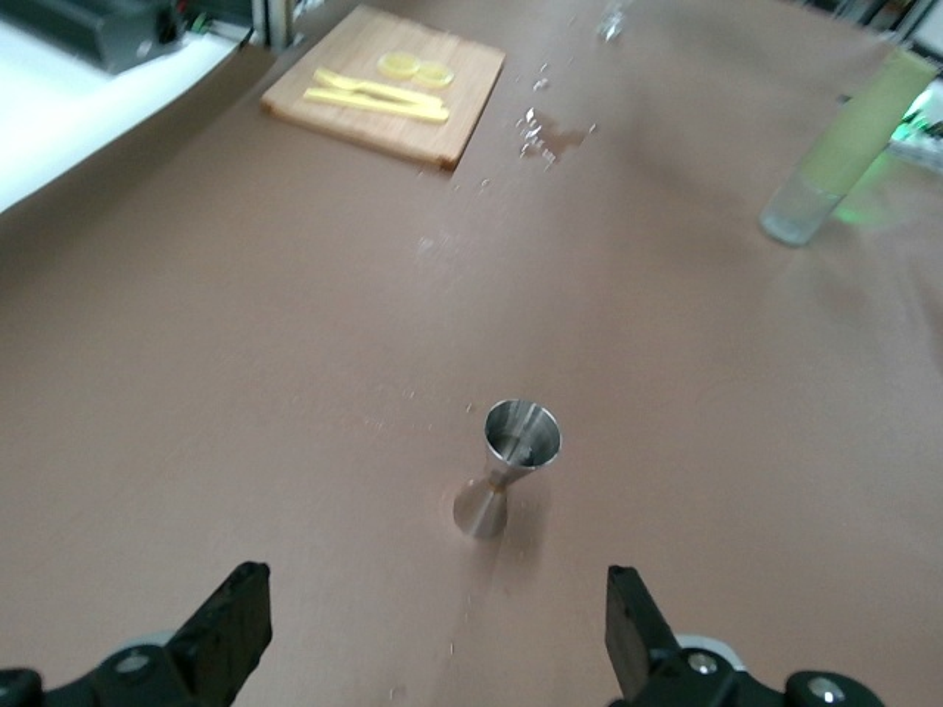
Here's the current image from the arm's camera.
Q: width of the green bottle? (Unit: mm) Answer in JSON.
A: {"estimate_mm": 61}
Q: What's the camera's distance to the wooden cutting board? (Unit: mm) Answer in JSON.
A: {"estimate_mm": 707}
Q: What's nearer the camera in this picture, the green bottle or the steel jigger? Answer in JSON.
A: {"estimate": "steel jigger"}
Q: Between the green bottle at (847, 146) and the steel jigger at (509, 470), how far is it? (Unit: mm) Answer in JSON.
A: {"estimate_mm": 597}
